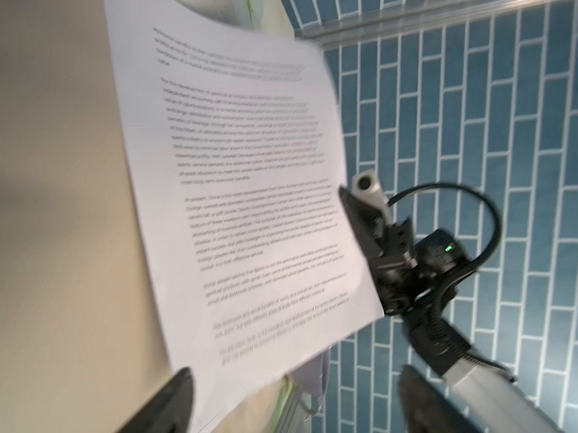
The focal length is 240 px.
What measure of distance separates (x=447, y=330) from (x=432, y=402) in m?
0.262

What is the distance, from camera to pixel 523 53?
1.559ft

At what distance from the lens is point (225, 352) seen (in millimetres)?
198

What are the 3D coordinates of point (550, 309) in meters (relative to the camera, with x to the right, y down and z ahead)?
(0.529, 0.174, 0.462)

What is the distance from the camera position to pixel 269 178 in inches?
9.06

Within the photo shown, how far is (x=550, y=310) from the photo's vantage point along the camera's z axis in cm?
46.2

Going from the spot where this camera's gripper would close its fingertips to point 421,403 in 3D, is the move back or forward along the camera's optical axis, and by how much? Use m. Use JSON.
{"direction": "back", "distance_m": 0.021}

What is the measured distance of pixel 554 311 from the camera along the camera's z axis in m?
0.460

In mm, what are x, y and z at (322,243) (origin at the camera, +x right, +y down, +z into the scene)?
(34, 27, 246)

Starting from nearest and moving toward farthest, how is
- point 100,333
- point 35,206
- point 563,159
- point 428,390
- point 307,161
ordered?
point 428,390, point 35,206, point 100,333, point 307,161, point 563,159

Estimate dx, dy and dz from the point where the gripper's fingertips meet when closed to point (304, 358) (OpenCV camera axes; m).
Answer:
(0.013, 0.070, 0.133)

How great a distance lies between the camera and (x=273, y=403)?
0.408 metres

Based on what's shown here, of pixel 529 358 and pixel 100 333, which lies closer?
pixel 100 333

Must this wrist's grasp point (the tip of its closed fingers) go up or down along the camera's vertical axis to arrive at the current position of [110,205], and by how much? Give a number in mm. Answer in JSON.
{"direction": "up", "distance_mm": 64}

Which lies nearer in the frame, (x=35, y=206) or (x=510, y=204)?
(x=35, y=206)

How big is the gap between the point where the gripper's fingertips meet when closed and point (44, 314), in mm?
124

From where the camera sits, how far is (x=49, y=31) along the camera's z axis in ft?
0.411

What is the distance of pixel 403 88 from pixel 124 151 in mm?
570

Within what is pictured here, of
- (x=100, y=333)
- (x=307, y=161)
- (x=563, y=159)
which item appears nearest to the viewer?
(x=100, y=333)

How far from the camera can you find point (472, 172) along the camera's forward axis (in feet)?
1.651

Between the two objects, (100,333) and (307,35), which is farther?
(307,35)

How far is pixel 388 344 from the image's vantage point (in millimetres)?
551

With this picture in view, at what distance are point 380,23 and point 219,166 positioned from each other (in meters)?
0.542

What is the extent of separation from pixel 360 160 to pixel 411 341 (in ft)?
1.310

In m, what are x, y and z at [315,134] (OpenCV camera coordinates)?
(0.027, -0.077, 0.252)

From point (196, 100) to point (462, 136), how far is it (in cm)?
53.6

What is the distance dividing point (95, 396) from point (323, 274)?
0.614ft
